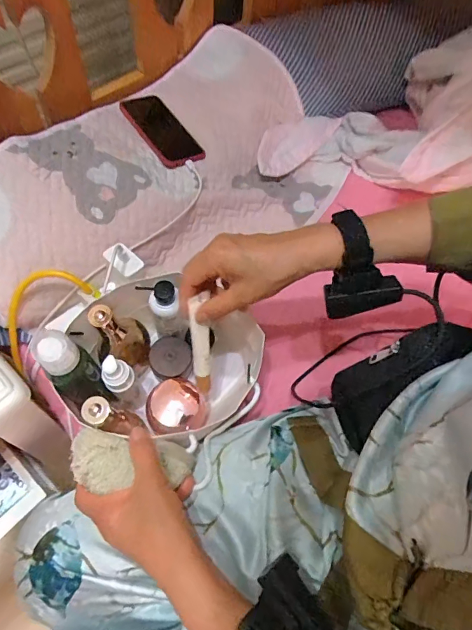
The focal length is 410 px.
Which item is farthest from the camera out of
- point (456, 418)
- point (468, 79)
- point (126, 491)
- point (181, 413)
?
point (468, 79)

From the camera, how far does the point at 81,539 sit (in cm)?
37.6

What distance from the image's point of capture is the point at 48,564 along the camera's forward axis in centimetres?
36.6

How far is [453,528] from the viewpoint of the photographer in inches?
10.19

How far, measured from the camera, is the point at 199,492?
390 millimetres

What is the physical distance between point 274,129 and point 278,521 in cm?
63.1

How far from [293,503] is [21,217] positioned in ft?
1.528

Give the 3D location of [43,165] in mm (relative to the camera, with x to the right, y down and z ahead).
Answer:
(-258, -200, 550)

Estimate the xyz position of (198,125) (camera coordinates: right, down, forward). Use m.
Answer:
(-0.063, -0.313, 0.679)

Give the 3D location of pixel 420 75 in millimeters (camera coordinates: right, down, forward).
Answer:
(347, -449, 769)

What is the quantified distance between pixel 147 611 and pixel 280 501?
0.171 m

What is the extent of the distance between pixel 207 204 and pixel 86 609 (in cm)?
52.5

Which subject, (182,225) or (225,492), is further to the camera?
(182,225)

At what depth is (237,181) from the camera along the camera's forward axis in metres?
0.678

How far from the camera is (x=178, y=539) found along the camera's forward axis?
1.053 ft

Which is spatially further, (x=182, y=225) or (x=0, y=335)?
(x=182, y=225)

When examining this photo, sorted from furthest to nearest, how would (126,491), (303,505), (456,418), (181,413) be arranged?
(181,413) > (303,505) > (126,491) > (456,418)

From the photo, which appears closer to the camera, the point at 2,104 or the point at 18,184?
the point at 18,184

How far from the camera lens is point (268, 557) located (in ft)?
1.220

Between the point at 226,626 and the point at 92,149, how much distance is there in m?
0.578

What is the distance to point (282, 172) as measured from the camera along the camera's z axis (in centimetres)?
72.5

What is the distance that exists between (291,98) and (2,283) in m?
0.578

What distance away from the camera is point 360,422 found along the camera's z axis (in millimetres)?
400
